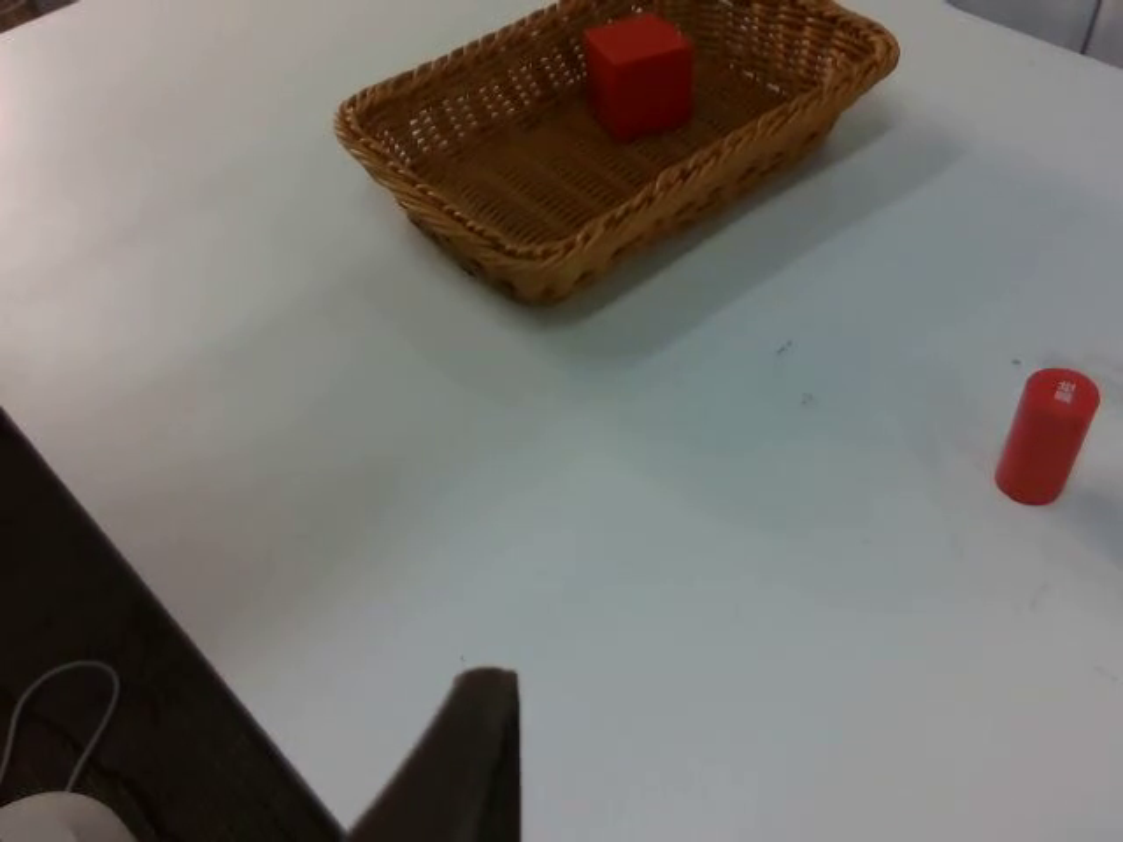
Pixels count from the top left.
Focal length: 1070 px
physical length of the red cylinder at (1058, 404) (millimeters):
62
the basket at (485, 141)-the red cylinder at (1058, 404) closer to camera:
red cylinder
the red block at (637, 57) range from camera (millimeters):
611
